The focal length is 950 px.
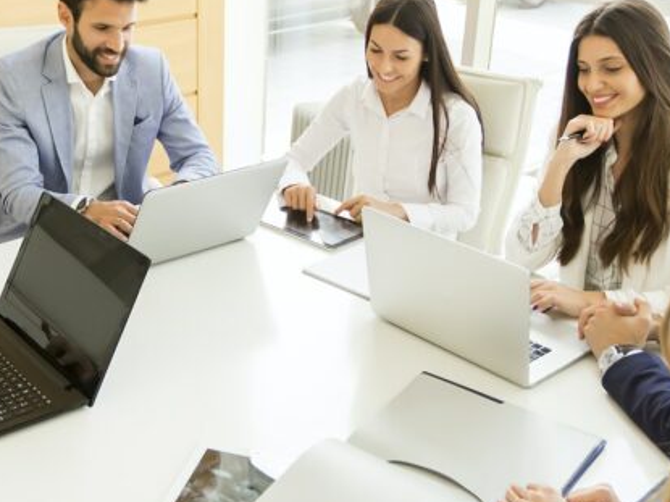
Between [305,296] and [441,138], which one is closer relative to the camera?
[305,296]

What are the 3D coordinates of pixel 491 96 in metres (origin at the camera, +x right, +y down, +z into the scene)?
(0.43, -0.43, 2.69)

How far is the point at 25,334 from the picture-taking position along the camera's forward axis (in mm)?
1689

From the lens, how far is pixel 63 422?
58.3 inches

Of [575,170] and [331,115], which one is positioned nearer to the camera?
[575,170]

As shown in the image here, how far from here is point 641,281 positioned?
221cm

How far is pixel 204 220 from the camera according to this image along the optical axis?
2.06 metres

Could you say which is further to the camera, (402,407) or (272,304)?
(272,304)

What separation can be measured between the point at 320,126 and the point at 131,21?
656mm

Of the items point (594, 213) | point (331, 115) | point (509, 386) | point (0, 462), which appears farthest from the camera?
point (331, 115)

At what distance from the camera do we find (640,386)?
5.23 ft

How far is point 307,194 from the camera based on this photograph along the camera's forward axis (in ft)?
7.87

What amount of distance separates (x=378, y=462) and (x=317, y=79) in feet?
11.7

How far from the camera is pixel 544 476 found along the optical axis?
4.60 ft

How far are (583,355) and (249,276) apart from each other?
0.69 meters

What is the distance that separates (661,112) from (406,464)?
1.22 meters

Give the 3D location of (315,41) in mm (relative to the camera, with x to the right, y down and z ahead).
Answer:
(-101, -1009, 4571)

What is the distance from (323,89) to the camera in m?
4.77

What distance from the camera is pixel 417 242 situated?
1.66 m

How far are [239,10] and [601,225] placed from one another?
2.54m

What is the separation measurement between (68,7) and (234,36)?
1848 millimetres

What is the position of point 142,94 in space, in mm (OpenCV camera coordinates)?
(-564, -458, 2731)

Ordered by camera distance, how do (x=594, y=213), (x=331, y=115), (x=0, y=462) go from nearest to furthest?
(x=0, y=462), (x=594, y=213), (x=331, y=115)
